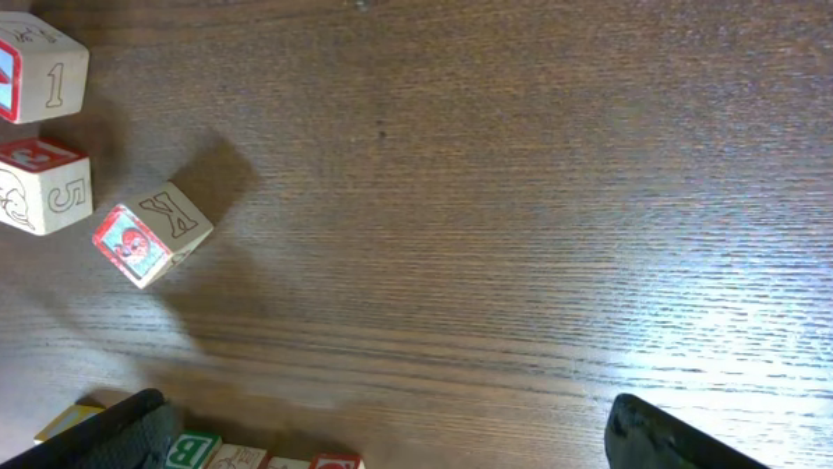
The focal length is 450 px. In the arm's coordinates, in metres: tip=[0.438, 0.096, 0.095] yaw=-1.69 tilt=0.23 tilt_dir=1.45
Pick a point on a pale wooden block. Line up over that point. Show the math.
Pale wooden block: pixel (32, 172)
Going straight down, the gripper lands at: (445, 234)
Error right in the picture: about -0.167 m
Error up in the picture: about 0.022 m
Picture right, in the arm's axes = (cos(yaw), sin(yaw)) = (cos(-1.69), sin(-1.69)) = (-0.119, -0.993)
Picture up, in the arm's axes = (-sin(yaw), cos(yaw)) = (0.993, -0.119)
Move = error right * picture right + error up * picture up = -0.167 * (-0.119, -0.993) + 0.022 * (0.993, -0.119) = (0.042, 0.163) m
New position = tip + move = (0.438, 0.096) + (0.042, 0.163) = (0.480, 0.259) m
Distance to move = sqrt(0.042^2 + 0.163^2) = 0.168 m
Lined up before the move (within 0.02 m)? 0.168 >= 0.02, so no
